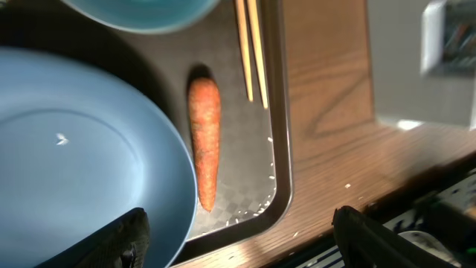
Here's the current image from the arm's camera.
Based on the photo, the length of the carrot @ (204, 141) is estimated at 14.2cm.
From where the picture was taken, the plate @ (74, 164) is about 19.5cm away.
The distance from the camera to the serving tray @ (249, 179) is 26.0cm.
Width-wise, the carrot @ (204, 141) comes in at 2.7cm.
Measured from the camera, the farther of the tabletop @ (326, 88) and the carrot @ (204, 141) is the tabletop.
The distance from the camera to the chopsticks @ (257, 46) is 21.7cm.
